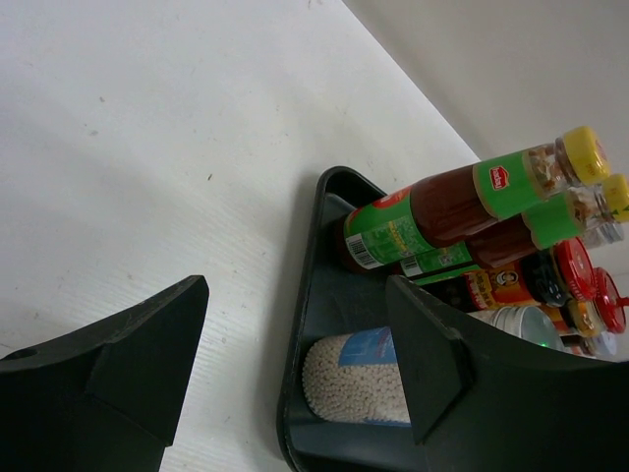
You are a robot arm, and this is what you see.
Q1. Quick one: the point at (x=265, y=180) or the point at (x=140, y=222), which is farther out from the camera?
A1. point at (x=265, y=180)

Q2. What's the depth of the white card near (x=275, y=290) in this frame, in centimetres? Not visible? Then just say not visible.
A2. not visible

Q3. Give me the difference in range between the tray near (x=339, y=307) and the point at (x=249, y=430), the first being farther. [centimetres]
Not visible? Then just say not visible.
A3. 8.1

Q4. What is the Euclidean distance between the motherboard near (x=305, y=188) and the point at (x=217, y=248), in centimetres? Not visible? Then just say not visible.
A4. not visible

